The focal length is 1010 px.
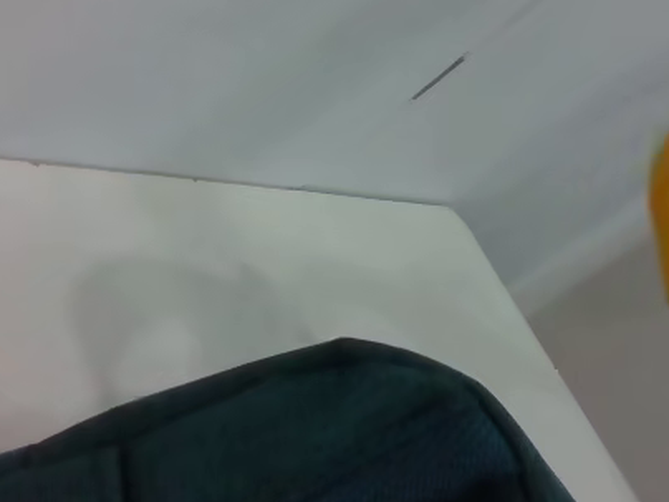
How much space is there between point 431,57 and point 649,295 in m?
0.962

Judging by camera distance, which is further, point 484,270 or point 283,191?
point 484,270

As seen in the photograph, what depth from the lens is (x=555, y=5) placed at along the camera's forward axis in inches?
24.29

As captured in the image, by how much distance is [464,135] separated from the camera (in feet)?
2.454

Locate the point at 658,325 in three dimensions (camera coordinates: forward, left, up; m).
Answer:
(1.452, -0.463, -0.107)

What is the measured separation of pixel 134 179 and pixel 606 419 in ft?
3.627

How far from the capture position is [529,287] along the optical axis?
1.382 metres

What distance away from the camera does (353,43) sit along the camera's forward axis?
0.538 meters

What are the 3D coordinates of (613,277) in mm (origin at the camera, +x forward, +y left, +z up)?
(1482, -408, -39)

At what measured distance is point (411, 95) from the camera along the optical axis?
25.01 inches

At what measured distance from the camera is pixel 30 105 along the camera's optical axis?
44.6cm

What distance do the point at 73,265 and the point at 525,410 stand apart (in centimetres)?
41.7

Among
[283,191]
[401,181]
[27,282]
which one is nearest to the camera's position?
[27,282]

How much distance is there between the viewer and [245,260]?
0.587m

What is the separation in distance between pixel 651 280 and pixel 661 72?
0.677 meters

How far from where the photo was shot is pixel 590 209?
3.780 feet

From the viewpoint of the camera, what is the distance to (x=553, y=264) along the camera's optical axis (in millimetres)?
1317

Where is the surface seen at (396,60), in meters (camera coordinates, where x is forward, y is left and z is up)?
(0.581, -0.036, 0.110)

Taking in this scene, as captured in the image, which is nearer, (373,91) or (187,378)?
(187,378)

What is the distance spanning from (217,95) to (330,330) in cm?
17.4

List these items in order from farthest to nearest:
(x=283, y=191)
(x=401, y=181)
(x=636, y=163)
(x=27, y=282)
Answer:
(x=636, y=163), (x=401, y=181), (x=283, y=191), (x=27, y=282)

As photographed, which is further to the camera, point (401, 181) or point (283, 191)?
point (401, 181)

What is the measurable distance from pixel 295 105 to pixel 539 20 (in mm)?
171
